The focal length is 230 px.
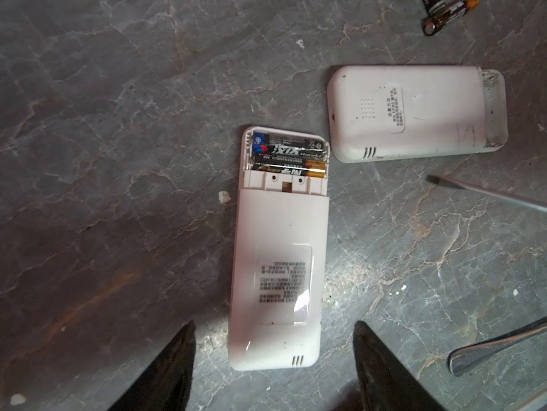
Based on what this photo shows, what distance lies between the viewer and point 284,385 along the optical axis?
0.147 m

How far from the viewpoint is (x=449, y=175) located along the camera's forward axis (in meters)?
0.169

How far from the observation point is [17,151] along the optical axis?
119mm

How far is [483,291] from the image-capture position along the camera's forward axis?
0.175 meters

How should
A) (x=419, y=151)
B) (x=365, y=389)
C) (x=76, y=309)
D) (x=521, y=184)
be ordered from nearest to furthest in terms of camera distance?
1. (x=365, y=389)
2. (x=76, y=309)
3. (x=419, y=151)
4. (x=521, y=184)

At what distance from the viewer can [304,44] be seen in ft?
0.485

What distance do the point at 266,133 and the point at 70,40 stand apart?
11.4 cm

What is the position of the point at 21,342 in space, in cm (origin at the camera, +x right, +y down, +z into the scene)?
(-13.0, 6.6, 12.0)

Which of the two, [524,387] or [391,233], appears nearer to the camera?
[391,233]

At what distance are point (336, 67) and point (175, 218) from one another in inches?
5.37

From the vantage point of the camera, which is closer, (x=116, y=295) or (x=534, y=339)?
(x=116, y=295)

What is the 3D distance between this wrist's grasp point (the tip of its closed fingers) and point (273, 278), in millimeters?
36

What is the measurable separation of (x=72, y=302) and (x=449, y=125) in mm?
244

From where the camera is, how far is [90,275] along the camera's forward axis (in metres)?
0.126

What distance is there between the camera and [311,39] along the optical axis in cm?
14.9

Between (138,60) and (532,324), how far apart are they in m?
0.333

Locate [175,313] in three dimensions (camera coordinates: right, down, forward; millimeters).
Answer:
(-56, 59, 134)

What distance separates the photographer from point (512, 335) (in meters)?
0.180

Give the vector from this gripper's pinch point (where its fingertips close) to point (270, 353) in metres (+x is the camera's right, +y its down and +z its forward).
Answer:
(-0.001, 0.026, 0.033)

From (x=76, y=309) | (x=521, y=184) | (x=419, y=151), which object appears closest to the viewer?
(x=76, y=309)

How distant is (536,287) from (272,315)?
0.219m

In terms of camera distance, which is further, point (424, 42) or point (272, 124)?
point (424, 42)

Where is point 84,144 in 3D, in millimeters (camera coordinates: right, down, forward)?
(-102, -31, 125)

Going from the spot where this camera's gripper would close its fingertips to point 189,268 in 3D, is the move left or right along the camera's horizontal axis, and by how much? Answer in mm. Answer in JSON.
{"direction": "left", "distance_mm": 49}

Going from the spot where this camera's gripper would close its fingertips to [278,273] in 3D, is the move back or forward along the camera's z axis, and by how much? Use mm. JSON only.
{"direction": "forward", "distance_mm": 34}

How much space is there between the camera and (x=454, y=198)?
17.0 centimetres

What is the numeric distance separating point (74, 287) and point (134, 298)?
1.22 inches
